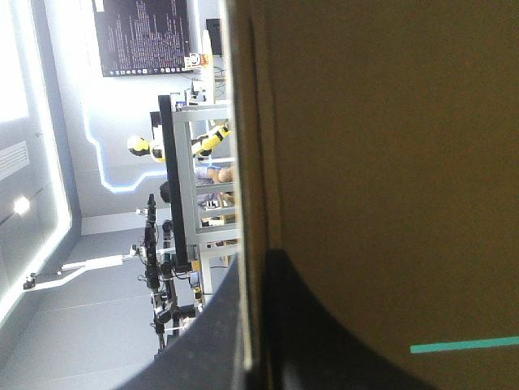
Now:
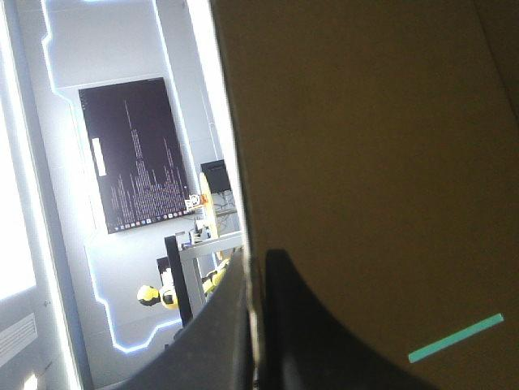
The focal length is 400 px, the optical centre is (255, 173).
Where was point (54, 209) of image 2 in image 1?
[47, 39]
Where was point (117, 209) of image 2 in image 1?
[114, 52]
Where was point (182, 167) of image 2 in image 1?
[185, 19]
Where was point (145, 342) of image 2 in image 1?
[132, 185]
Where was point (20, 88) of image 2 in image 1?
out of view
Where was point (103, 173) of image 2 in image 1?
[100, 9]
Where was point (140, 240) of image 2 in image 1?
[135, 89]
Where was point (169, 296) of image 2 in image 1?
[159, 151]
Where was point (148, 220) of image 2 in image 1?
[145, 70]
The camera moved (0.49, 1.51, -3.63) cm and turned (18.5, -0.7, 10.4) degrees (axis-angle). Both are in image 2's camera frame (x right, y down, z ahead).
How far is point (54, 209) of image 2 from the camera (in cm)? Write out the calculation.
Same point in image 1: (47, 39)
Lens distortion: small
With the camera's turn undone = (47, 39) rotated by (-18.5, 0.7, -10.4) degrees = (52, 210)
Shift in x = 52 − 54 = -2 px, too small to triangulate
Estimated depth ≈ 317.1 cm
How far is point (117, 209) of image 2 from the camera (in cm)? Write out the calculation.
Same point in image 1: (114, 52)
Lens distortion: small
With the camera's turn undone = (114, 52) rotated by (-18.5, 0.7, -10.4) degrees = (117, 210)
Shift in y = 210 − 209 = 1 px, too small to triangulate
Estimated depth ≈ 327.7 cm
